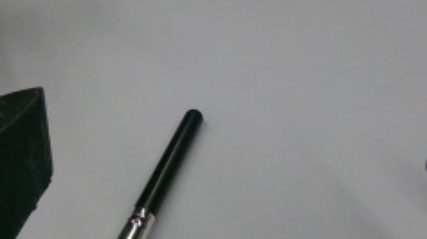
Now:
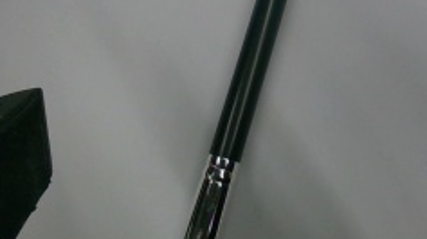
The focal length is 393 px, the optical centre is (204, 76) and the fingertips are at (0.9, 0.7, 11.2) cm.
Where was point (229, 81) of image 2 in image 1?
[155, 165]
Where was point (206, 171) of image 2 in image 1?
[129, 218]
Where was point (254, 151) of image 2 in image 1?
[168, 216]
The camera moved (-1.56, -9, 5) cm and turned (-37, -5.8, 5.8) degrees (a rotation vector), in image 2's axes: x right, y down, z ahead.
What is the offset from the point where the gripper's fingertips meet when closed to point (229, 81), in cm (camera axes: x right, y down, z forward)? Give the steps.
Match in image 1: (155, 165)
Lens distortion: small
Corrected for the turn = (155, 165) rotated by (37, 5.8, -5.8) degrees = (190, -98)
Parallax in y = -98 - 81 = -179 px
Pixels from centre = -98 - 76 = -174 px
Depth = (focal length * move down - pixels from centre * move ahead) / parallax = (393 * (-9) - (-174) * 5) / (-179) = (-3537 - (-870)) / (-179) = -2667 / (-179) = 14.9 cm
Right of the camera = (x - centre x) * depth / focal length = (229 - 204) * 14.9 / 393 = 0.9 cm
Down from the camera = (y - centre y) * depth / focal length = (81 - 76) * 14.9 / 393 = 0.2 cm
Offset = (right, down, depth) - fingertips = (0.9, 0.2, 14.9) - (0.9, 0.7, 11.2) = (0.0, -0.5, 3.7) cm
Between the fingers? no
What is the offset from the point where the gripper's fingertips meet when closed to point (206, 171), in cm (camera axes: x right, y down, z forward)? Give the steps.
Match in image 1: (129, 218)
Lens distortion: small
Corrected for the turn = (129, 218) rotated by (37, 5.8, -5.8) degrees = (173, -40)
Parallax in y = -40 - 171 = -211 px
Pixels from centre = -40 - 76 = -116 px
Depth = (focal length * move down - pixels from centre * move ahead) / parallax = (393 * (-9) - (-116) * 5) / (-211) = (-3537 - (-580)) / (-211) = -2957 / (-211) = 14.0 cm
Right of the camera = (x - centre x) * depth / focal length = (206 - 204) * 14.0 / 393 = 0.1 cm
Down from the camera = (y - centre y) * depth / focal length = (171 - 76) * 14.0 / 393 = 3.4 cm
Offset = (right, down, depth) - fingertips = (0.1, 3.4, 14.0) - (0.9, 0.7, 11.2) = (-0.8, 2.7, 2.8) cm
Between the fingers? no
